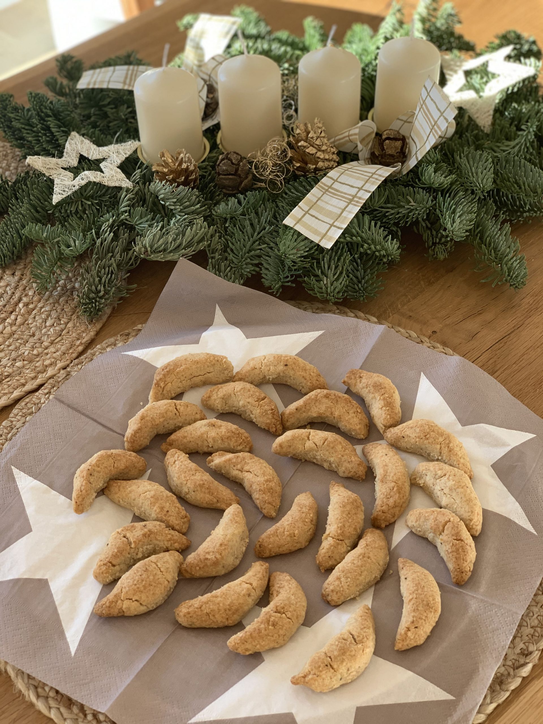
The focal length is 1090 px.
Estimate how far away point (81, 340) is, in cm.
100.6
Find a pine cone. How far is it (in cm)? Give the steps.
Location: (312, 149)
Opposite edges: (304, 123), (319, 172)
Apparent size = √((319 − 304)² + (172 − 123)²) = 51 px
True size ≈ 5.0 cm
Distance = focal length × true size / apparent size = 1090 × 5.0 / 51 = 106.9 cm
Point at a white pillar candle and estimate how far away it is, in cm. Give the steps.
Location: (249, 103)
Opposite edges: (247, 155), (251, 55)
Apparent size = √((251 − 247)² + (155 − 55)²) = 100 px
True size ≈ 9.8 cm
Distance = focal length × true size / apparent size = 1090 × 9.8 / 100 = 106.8 cm
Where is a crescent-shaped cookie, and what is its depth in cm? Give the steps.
Location: (416, 604)
Opposite edges: (415, 645), (418, 565)
Apparent size = √((418 − 415)² + (645 − 565)²) = 80 px
True size ≈ 5.9 cm
Distance = focal length × true size / apparent size = 1090 × 5.9 / 80 = 80.4 cm
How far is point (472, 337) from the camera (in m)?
1.009
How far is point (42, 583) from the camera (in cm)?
83.8
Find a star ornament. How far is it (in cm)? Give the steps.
Location: (87, 176)
Opposite edges: (29, 164), (135, 150)
Apparent size = √((135 − 29)² + (164 − 150)²) = 107 px
True size ≈ 10.6 cm
Distance = focal length × true size / apparent size = 1090 × 10.6 / 107 = 108.0 cm
